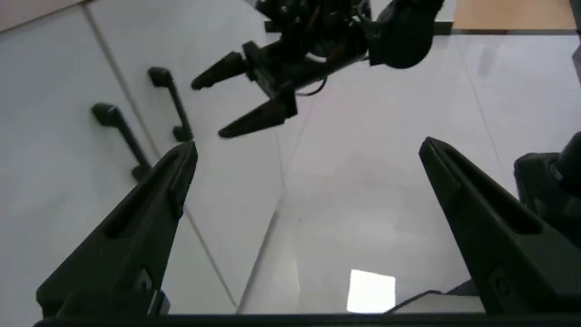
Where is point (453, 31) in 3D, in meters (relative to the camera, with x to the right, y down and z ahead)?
(1.028, -0.844, 1.831)

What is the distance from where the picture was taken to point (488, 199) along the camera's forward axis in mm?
94

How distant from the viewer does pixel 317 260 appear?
88.4 cm

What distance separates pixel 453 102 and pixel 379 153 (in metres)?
0.49

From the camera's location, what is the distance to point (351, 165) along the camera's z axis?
112.4 cm

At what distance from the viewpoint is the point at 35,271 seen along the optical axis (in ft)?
0.86

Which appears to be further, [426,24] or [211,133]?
[211,133]

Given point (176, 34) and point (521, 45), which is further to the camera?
point (521, 45)

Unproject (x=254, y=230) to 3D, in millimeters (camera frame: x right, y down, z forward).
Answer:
(-83, 158, 756)

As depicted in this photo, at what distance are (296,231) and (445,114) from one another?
33.35 inches

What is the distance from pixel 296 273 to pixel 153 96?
2.139 ft

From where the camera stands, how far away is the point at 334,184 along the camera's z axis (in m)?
1.07

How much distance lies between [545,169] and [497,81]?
4.066 ft

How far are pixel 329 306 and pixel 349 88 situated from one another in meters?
1.04

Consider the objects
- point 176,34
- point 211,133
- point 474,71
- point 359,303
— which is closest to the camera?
point 176,34

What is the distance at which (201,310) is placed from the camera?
0.55 metres

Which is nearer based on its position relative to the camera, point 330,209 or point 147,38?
point 147,38

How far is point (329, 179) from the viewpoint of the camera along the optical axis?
109.2cm

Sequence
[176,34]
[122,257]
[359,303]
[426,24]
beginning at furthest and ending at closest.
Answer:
1. [359,303]
2. [176,34]
3. [426,24]
4. [122,257]

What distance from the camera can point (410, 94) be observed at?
139.8 cm

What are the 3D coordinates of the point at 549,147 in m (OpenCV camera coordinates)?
(0.989, -0.076, 1.113)

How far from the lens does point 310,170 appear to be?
1132 mm

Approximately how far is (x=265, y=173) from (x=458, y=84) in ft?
3.82
